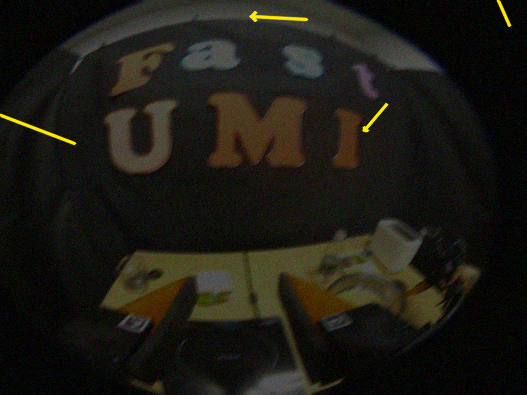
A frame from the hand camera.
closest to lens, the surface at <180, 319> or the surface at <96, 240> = surface at <180, 319>
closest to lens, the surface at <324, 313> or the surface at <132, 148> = surface at <324, 313>
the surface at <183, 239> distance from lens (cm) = 62
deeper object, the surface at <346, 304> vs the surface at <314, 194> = surface at <314, 194>
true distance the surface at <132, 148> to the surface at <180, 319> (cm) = 61
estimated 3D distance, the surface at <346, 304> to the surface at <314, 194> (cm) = 61
